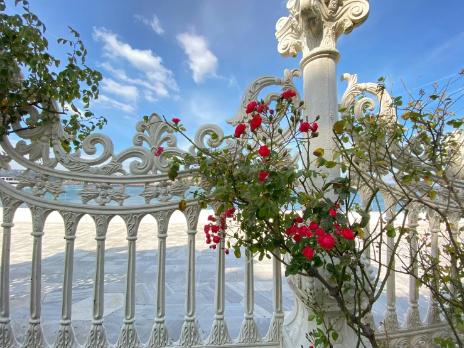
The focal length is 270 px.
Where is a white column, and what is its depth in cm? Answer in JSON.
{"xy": [36, 281], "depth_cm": 135.9}
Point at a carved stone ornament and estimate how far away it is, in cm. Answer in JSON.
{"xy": [103, 194], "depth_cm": 135.7}
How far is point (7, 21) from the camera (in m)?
1.326
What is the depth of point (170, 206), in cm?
137.7
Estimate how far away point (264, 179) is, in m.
0.966
